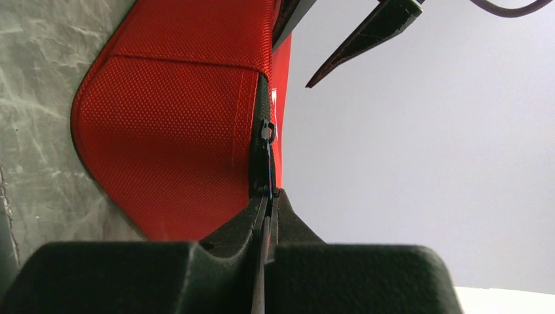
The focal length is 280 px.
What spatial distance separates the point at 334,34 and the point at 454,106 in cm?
38.1

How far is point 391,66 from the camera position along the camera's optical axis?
0.746m

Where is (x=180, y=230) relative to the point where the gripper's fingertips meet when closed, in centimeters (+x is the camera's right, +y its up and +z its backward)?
(-5.8, -2.8, -2.8)

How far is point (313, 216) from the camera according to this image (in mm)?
880

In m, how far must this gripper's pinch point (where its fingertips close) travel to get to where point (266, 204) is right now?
0.035

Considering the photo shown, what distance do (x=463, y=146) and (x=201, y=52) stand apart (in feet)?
2.813

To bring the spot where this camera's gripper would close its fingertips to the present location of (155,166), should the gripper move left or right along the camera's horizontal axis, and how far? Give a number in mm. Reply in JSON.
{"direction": "left", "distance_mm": 56}

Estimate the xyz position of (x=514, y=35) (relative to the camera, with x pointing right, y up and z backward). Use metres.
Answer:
(0.587, 0.303, -0.710)

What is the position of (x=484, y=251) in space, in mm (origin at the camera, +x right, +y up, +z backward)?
(642, -305, -892)

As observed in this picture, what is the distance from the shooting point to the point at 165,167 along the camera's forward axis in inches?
5.44

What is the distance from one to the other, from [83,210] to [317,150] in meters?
0.709

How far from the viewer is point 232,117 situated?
13.2cm

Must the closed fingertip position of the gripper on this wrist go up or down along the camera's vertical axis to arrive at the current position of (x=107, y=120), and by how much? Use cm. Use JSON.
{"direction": "up", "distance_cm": 3.5}

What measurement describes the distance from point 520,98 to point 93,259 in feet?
3.252

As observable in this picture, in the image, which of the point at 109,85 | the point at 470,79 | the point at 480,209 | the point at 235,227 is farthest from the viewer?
the point at 480,209

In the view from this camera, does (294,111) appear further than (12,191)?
Yes

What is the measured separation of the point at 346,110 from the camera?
30.88 inches

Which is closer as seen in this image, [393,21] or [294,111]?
[393,21]

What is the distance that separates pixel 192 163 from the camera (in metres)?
0.136

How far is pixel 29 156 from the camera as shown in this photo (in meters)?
0.108

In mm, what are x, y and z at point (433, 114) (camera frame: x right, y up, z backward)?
(414, 114, -775)

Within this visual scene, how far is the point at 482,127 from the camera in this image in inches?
30.69

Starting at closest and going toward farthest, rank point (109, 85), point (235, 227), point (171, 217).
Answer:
point (235, 227)
point (109, 85)
point (171, 217)

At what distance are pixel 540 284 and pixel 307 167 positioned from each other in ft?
2.841

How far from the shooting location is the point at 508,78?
0.739 m

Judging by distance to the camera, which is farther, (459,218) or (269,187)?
(459,218)

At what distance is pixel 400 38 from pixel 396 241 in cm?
59.7
